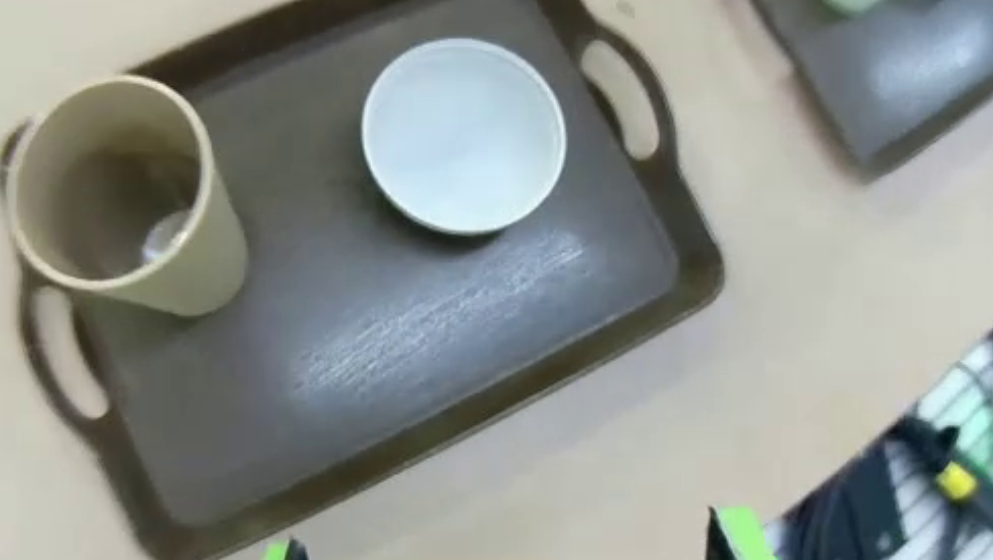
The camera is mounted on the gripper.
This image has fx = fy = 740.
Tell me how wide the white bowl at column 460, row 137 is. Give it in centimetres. 11.6 cm.
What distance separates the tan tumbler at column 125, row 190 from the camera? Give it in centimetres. 36.8 cm.
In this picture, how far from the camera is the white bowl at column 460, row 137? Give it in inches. 17.4 in.
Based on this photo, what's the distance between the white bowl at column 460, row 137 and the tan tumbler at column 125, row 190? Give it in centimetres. 19.9 cm.
